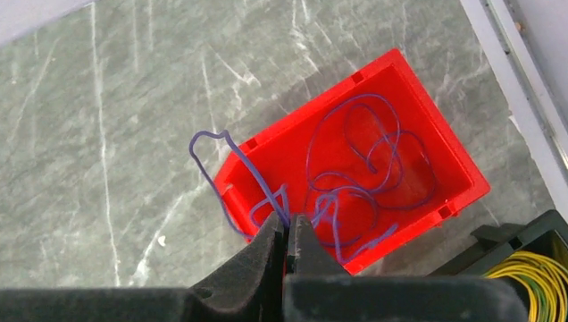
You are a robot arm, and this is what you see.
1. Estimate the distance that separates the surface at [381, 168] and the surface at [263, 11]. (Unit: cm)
~18.7 cm
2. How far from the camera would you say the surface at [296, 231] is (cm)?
~12.2 cm
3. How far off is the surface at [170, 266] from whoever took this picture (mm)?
~369 mm
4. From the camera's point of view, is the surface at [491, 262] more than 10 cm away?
yep
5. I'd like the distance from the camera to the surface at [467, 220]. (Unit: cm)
~32.4 cm
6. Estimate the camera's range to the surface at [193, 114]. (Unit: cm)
~37.9 cm
